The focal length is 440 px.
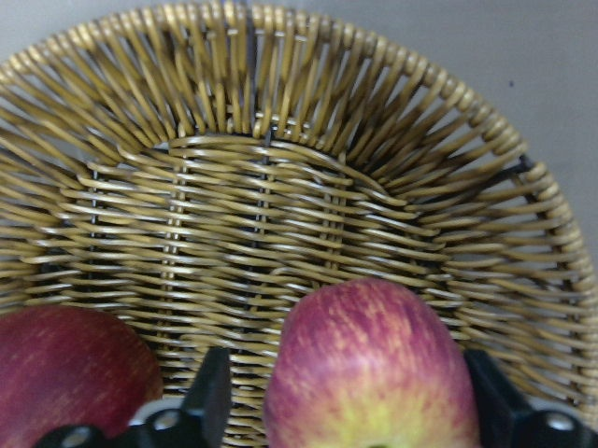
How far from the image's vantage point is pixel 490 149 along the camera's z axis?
0.139 metres

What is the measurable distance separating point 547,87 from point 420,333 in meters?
0.116

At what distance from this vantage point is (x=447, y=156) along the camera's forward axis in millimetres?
151

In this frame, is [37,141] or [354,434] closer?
[354,434]

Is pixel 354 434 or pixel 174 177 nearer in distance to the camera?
pixel 354 434

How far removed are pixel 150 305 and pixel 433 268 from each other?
0.396 feet

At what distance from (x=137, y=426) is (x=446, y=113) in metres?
0.123

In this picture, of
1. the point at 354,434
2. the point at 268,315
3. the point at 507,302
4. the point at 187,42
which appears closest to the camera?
the point at 354,434

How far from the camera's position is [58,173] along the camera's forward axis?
16.8 cm

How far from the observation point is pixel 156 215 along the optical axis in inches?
6.99

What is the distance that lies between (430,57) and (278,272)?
4.12 inches

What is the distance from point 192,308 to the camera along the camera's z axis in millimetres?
188

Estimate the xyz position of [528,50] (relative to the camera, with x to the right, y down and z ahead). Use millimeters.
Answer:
(85, -67, 168)

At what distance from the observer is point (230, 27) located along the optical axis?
0.435ft

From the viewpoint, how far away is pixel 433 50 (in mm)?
168

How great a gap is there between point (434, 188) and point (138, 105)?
11.3 cm

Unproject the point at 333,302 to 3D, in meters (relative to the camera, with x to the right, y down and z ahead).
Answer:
(0.008, 0.024, 0.129)

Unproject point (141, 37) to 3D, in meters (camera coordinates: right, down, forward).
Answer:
(-0.052, -0.058, 0.136)

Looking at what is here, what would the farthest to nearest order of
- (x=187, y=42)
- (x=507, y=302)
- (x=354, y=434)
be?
1. (x=507, y=302)
2. (x=187, y=42)
3. (x=354, y=434)

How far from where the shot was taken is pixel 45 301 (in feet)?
0.616

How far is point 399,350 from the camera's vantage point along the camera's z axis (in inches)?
4.57

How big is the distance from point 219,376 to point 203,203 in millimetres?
76
